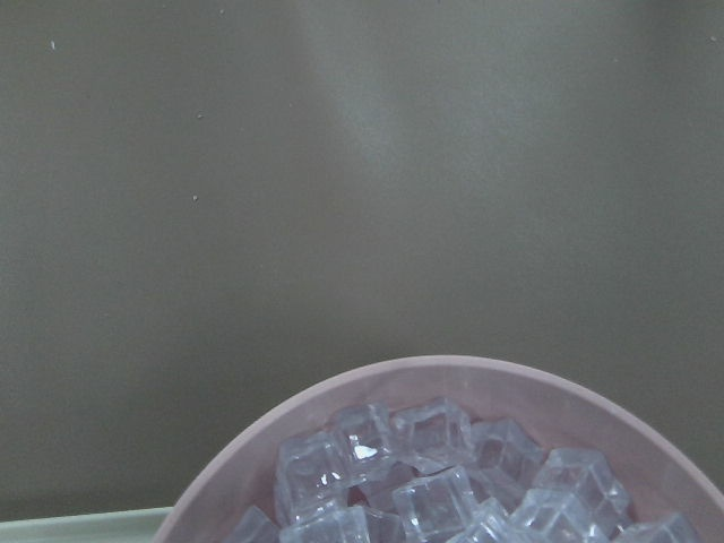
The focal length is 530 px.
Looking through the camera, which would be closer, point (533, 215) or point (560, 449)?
point (560, 449)

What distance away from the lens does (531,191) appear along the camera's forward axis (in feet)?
1.03

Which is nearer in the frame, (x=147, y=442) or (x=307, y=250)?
(x=147, y=442)

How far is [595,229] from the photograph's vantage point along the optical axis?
305mm

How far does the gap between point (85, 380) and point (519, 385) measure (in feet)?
0.71

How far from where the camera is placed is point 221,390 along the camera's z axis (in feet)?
0.89

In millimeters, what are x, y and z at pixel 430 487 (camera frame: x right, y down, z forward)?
(25, 79, 196)

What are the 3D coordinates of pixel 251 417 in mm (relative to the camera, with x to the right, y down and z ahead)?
(-56, 72, 266)

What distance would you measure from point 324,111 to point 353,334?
14.5 cm

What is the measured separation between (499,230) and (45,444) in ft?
0.87

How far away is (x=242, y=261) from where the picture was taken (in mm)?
296

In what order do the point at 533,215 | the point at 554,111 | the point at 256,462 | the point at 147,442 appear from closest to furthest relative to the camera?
the point at 256,462 → the point at 147,442 → the point at 533,215 → the point at 554,111

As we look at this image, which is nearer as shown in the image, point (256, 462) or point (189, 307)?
point (256, 462)

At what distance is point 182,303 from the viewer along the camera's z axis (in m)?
0.29

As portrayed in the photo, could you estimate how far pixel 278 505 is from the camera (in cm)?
19.0

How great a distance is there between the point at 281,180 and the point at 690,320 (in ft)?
0.80

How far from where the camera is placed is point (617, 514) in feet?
0.61

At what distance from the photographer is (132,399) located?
268 millimetres

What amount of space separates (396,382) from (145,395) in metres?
0.15

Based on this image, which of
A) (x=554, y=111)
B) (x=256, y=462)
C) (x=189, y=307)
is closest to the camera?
(x=256, y=462)

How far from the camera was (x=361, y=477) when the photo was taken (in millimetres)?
196

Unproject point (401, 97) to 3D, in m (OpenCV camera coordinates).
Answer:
(0.025, -0.113, 0.336)

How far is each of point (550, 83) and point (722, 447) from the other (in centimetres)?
23.3
